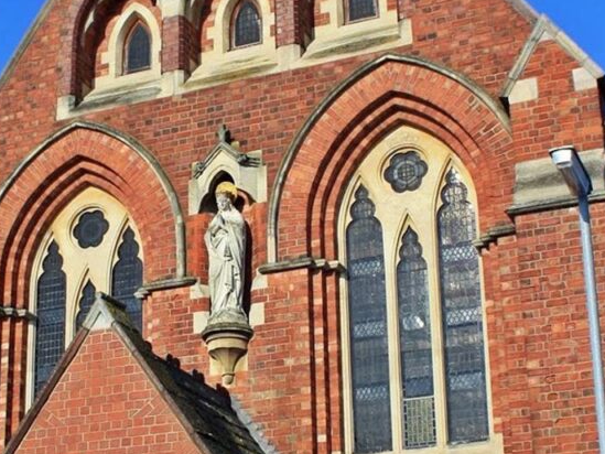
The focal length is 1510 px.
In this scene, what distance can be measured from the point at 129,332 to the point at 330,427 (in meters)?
3.39

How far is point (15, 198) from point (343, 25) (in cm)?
544

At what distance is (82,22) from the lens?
23085 millimetres

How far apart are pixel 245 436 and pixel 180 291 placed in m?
2.68

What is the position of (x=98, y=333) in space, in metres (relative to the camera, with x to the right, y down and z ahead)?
(-2.36, 1.23, 17.32)

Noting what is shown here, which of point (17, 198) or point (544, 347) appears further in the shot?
point (17, 198)

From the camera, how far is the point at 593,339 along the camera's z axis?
14.9 m

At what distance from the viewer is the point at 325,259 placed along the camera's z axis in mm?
20174

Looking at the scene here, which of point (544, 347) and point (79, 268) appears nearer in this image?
point (544, 347)

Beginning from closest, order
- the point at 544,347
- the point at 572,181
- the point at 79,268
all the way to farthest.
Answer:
the point at 572,181, the point at 544,347, the point at 79,268

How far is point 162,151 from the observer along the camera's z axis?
21609 mm

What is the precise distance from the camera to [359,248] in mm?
20387

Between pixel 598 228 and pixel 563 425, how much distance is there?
2.51 m

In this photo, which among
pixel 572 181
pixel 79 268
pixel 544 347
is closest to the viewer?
pixel 572 181

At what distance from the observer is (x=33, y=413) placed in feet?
56.9

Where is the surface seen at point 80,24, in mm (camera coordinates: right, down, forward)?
(-3399, -3105, 23068)

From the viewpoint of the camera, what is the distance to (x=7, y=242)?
22035 millimetres

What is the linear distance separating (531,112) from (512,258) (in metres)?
1.88

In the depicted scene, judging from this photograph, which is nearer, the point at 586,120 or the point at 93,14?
the point at 586,120

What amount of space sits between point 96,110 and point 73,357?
5858 mm

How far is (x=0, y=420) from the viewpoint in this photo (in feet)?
69.3

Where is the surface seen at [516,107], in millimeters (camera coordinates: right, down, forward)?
(2721, -1523, 19404)

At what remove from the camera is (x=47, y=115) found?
74.1ft
